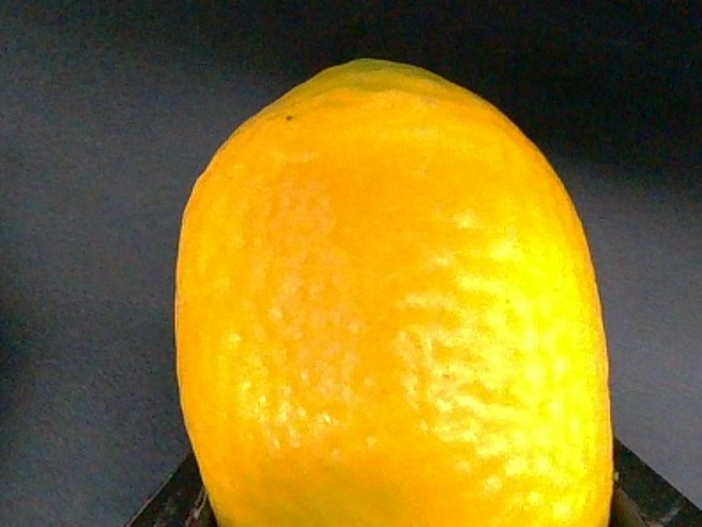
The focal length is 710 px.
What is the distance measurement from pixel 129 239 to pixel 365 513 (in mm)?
94

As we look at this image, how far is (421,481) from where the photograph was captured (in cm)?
6.6

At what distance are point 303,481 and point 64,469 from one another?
0.095m

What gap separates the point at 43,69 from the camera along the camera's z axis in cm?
14.4

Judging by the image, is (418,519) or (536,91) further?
(536,91)

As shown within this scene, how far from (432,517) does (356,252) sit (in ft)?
0.086

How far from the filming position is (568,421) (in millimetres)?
71

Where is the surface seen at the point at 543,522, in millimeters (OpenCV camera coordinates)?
(19, 26, 69)

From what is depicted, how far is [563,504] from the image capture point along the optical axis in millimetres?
70

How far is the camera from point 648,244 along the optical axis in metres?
0.148

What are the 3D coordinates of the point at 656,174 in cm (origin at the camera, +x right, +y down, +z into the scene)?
(6.4, -1.9, 14.9)

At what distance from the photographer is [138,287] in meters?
0.144

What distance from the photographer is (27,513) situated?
0.464 feet

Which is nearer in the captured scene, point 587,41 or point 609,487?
point 609,487

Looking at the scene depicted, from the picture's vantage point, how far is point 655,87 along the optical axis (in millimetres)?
150

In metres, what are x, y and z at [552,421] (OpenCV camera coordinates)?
(0.020, 0.016, 0.070)

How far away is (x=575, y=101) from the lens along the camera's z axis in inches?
5.86

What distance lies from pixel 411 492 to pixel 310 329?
0.059ft

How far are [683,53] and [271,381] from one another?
0.413 ft

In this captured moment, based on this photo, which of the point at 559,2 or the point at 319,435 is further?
the point at 559,2

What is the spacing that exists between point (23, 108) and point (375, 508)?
11.7cm
